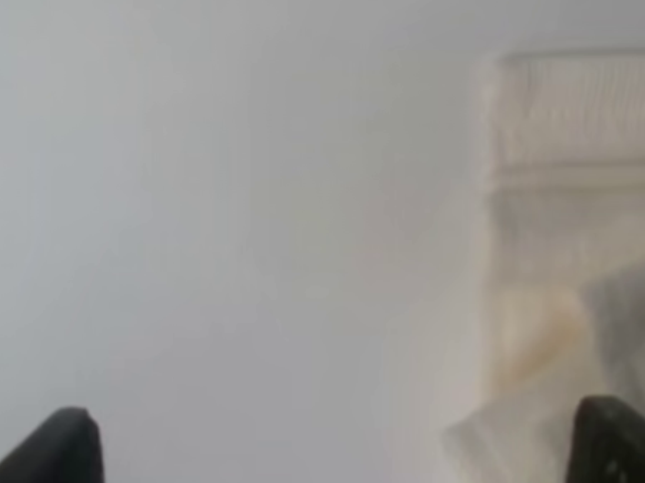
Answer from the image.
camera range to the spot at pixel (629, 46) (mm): 182
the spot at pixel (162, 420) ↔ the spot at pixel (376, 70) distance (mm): 99
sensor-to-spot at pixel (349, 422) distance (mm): 211
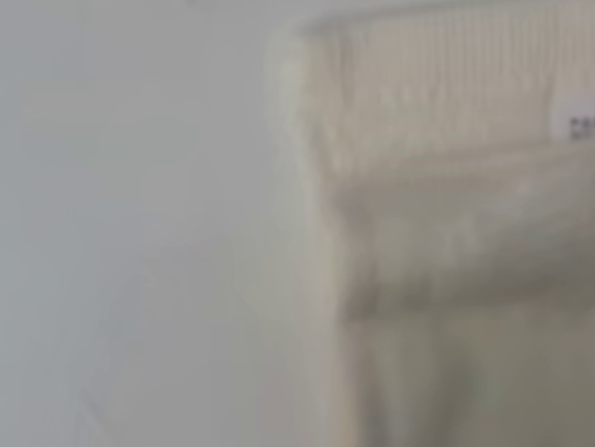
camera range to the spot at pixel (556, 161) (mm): 180
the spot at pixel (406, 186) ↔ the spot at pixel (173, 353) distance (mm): 44
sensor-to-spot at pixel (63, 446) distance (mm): 174
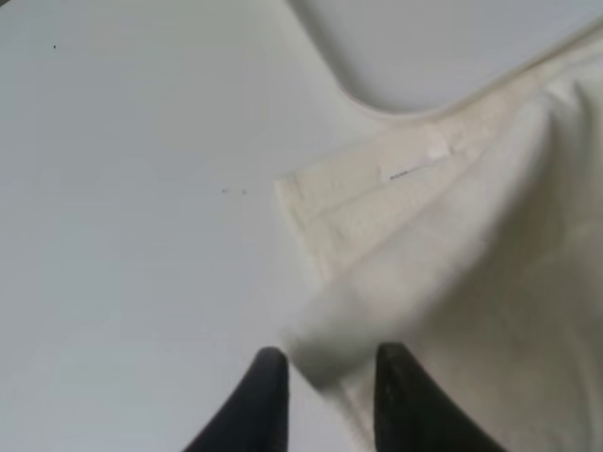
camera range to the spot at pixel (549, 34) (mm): 225
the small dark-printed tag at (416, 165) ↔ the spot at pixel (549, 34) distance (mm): 73
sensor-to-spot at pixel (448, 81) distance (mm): 227
